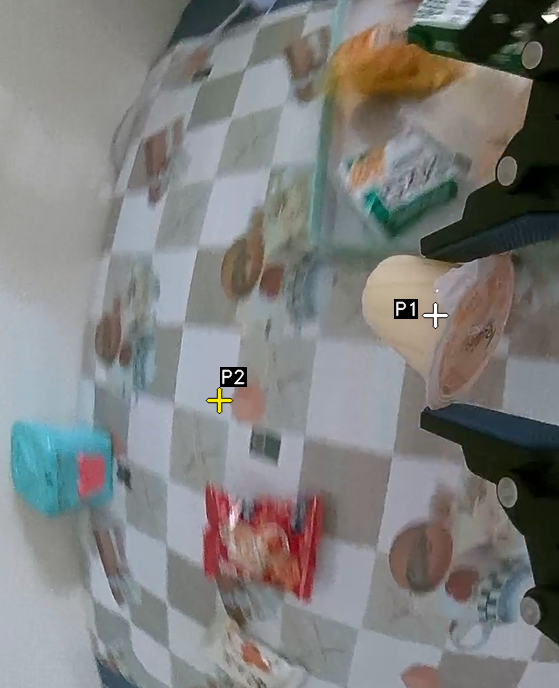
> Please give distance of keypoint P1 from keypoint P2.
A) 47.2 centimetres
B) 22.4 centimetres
B
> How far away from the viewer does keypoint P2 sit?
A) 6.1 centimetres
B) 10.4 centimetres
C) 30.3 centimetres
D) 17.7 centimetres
C
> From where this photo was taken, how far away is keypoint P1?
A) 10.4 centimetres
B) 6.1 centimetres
A
